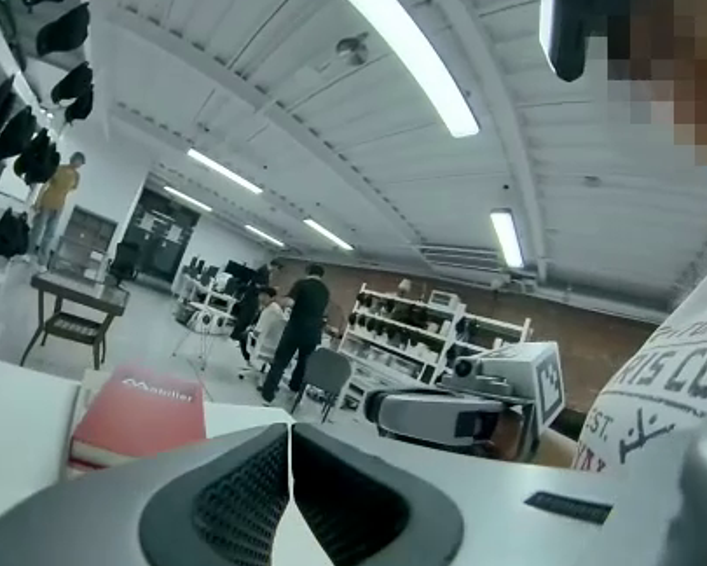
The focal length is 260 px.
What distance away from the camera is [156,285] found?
3929 millimetres

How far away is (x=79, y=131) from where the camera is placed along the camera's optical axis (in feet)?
8.38

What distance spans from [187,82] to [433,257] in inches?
167.39

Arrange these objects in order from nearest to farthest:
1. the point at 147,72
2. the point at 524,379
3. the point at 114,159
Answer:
the point at 524,379 < the point at 147,72 < the point at 114,159

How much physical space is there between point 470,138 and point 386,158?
37.81 inches

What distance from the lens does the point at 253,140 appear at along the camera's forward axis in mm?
3098

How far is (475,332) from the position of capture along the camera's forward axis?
381.7 centimetres

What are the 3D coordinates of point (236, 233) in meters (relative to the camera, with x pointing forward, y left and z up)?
(4.449, 2.105, 0.946)

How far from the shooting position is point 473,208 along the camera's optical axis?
10.606ft

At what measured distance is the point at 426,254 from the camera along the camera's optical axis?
450.0 cm

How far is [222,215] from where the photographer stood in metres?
4.29

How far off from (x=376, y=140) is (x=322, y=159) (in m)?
0.64

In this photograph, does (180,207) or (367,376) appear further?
(180,207)

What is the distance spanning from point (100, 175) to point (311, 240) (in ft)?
13.26

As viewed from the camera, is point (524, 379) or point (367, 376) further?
point (367, 376)

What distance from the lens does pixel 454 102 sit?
1.48m

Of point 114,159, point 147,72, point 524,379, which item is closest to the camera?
point 524,379

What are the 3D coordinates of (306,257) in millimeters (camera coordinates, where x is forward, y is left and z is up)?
(4844, 863, 479)

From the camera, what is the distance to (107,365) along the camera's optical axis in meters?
1.46

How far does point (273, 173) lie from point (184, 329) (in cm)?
285.2

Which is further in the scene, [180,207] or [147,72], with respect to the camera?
[180,207]

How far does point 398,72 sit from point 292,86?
911 mm

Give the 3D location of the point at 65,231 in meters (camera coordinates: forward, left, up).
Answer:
(2.680, 4.648, 0.962)
